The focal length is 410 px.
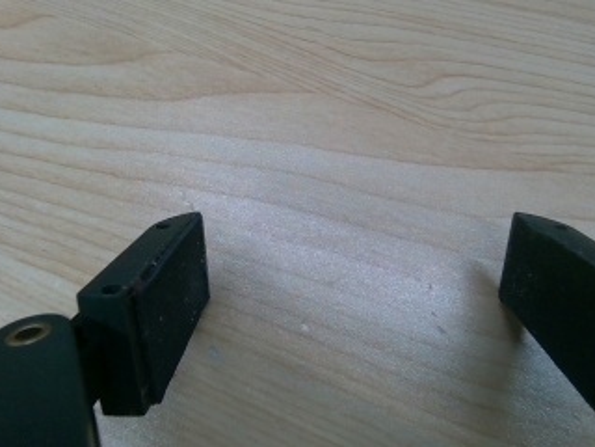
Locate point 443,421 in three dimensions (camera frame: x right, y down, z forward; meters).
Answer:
(0.033, 0.044, 0.088)

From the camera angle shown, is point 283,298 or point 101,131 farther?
point 101,131

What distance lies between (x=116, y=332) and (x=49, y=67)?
12.6 cm

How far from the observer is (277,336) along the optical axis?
9.9 cm

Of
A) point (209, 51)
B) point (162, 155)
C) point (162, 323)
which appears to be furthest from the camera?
point (209, 51)

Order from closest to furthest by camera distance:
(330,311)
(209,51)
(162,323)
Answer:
(162,323) < (330,311) < (209,51)

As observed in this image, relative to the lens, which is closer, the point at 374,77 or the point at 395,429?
the point at 395,429

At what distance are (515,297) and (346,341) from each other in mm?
40

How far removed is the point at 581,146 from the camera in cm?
12.0

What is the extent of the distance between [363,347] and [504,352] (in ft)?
0.111

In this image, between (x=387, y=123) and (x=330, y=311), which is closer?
(x=330, y=311)

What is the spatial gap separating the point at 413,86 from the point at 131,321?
4.50 inches

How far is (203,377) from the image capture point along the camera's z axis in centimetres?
9.5

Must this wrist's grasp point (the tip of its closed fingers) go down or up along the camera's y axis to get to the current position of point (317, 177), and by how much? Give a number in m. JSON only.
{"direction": "up", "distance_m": 0.020}

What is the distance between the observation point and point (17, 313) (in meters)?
0.105

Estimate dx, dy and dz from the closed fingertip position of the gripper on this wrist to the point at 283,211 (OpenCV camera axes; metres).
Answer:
(-0.019, -0.010, 0.003)

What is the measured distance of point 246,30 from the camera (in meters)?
0.151

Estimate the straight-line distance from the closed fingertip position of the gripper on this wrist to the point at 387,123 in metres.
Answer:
0.043

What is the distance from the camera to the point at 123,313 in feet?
0.198

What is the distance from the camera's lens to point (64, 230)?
0.380ft

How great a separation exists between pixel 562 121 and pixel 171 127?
0.410 ft

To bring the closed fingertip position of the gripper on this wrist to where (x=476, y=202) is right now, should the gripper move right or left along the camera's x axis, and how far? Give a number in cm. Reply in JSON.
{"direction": "right", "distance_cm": 3.6}

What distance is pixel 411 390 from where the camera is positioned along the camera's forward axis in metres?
0.091

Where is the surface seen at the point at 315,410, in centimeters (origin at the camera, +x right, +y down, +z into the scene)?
(0.4, 4.2, 9.1)

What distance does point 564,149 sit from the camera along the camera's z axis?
0.119 metres

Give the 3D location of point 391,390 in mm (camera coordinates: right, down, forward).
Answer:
(22, 38, 91)

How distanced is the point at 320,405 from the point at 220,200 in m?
0.061
